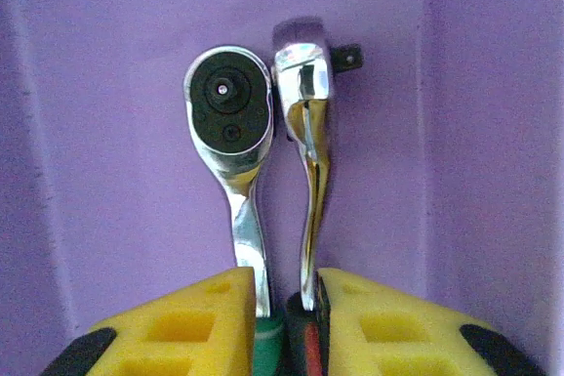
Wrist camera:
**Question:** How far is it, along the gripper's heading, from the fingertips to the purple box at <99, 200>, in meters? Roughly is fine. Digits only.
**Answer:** 0.05

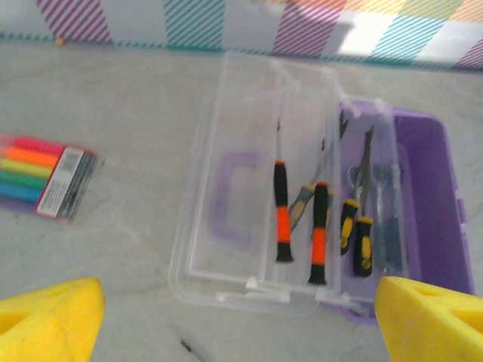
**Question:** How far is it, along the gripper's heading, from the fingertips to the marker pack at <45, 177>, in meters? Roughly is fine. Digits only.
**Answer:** 0.25

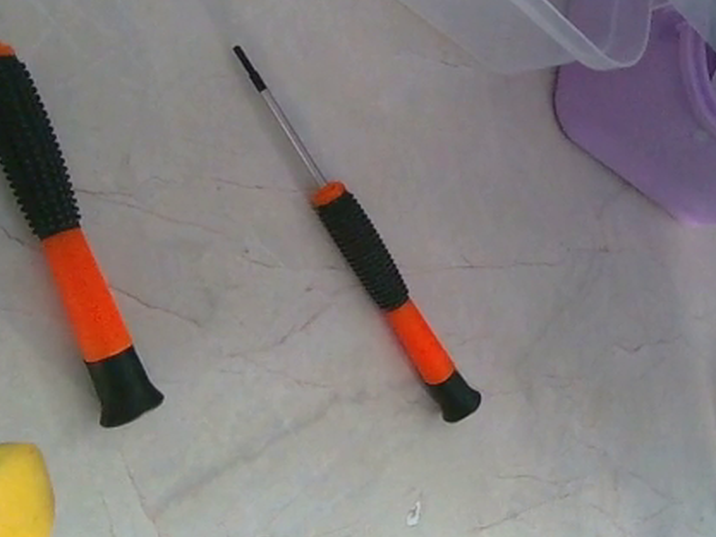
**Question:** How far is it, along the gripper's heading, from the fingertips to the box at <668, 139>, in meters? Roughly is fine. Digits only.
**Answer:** 0.20

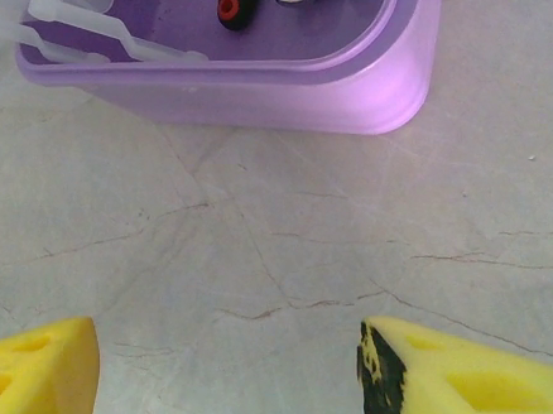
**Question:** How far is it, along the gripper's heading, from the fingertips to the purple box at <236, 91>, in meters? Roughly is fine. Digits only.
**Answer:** 0.07

